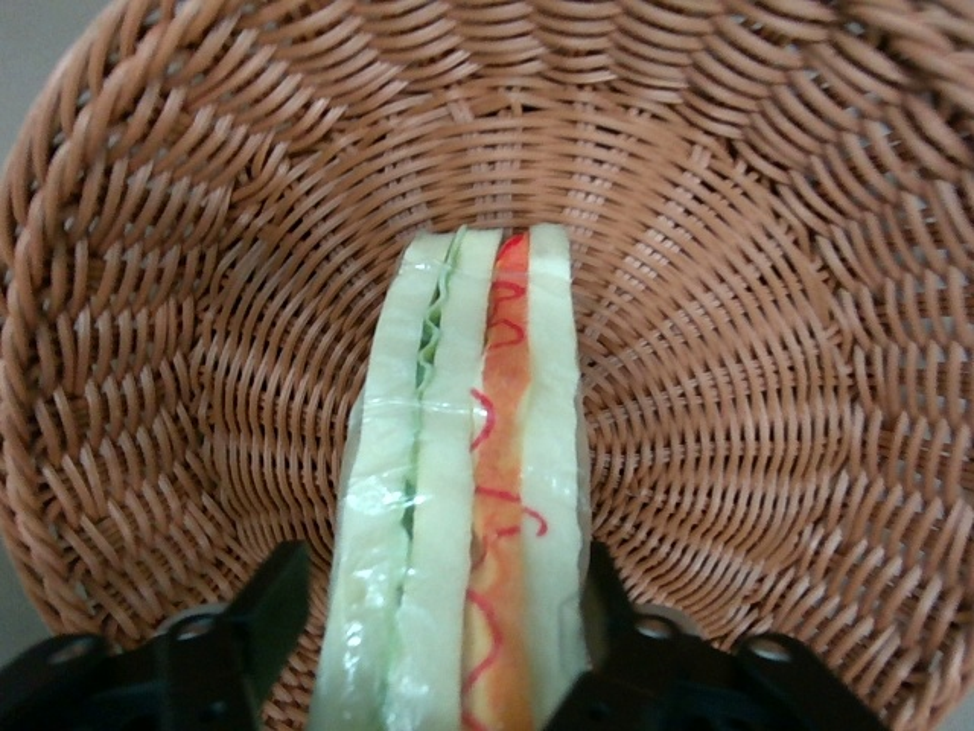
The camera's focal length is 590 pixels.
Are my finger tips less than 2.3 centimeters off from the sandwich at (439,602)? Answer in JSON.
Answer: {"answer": false}
